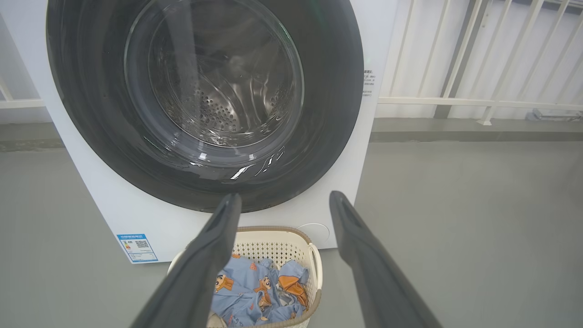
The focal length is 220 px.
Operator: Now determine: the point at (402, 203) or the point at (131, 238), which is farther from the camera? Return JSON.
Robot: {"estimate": "point at (402, 203)"}
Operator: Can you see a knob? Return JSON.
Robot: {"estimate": false}
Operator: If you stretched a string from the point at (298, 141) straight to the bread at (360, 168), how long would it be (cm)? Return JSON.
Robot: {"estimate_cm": null}
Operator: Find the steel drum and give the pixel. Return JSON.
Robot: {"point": [214, 110]}
